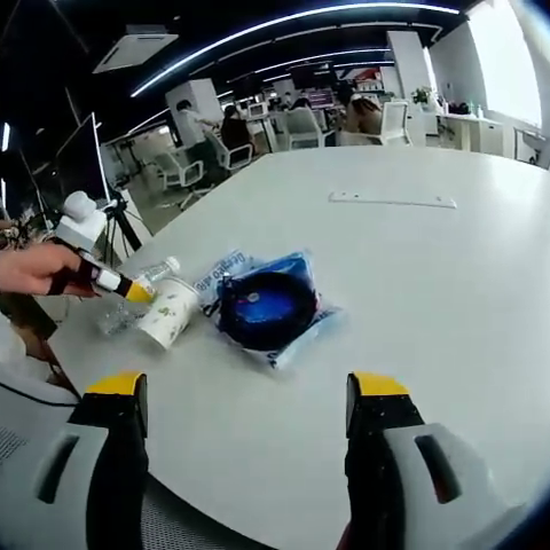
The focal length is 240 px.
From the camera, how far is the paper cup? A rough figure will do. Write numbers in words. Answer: two hundred eighty-six millimetres
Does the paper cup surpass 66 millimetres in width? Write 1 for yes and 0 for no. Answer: 0
